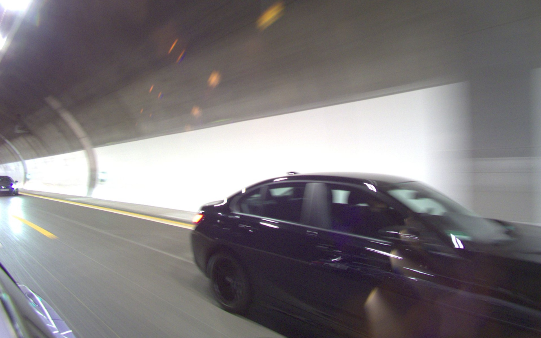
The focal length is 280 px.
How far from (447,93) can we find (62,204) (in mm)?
16812

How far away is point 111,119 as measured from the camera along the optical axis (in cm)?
1395

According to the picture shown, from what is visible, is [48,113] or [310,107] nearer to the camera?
[310,107]

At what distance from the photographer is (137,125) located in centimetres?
1280

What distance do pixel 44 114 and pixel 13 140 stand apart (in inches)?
550

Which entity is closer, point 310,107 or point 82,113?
point 310,107

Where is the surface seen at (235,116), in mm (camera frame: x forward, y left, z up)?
(8890, 990, 1589)

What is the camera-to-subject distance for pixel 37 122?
20434 mm

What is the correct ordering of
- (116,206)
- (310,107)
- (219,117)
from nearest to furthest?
(310,107) → (219,117) → (116,206)

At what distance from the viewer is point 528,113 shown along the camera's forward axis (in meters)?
4.57

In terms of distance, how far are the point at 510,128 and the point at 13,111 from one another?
28.1 meters

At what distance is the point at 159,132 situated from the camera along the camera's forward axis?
12.0 metres

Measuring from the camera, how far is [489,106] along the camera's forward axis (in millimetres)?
4905

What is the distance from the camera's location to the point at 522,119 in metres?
4.65

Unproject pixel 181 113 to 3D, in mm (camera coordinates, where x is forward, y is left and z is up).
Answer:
(10494, 3184, 1973)

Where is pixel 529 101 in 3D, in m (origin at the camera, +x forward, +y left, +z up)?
(4.60, -4.31, 1.05)

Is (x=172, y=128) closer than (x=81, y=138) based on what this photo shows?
Yes

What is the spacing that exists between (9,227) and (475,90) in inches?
459

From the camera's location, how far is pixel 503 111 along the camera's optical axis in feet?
15.7

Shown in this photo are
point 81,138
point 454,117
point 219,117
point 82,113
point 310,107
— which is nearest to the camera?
point 454,117

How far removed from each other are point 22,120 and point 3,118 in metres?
3.79

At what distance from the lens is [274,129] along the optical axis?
8072 mm

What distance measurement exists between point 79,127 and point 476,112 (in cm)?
1898
